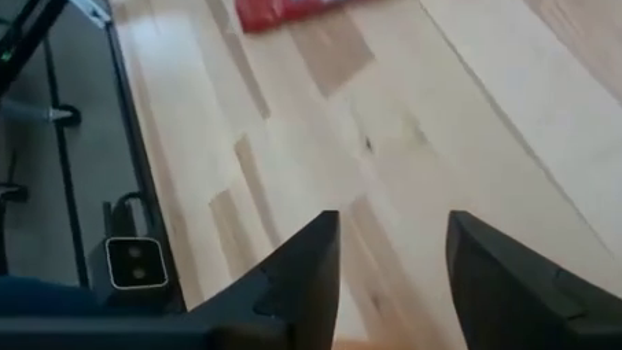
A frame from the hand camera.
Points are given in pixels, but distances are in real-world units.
straight-line distance pixel <371, 0> to pixel <231, 235>:
19.7 cm
nearer of pixel <371, 0> and pixel <522, 29>:
pixel <522, 29>
pixel <326, 50> camera distance:
31.5 cm
pixel <416, 59> → pixel <69, 258> length:
221.2 cm
pixel <416, 59> depth value:
26.4 cm
distance pixel <326, 50> to pixel <522, 29>:
13.9 cm
pixel <231, 235> depth (from camera):
34.2 cm
depth of pixel <69, 258>:
210.8 cm
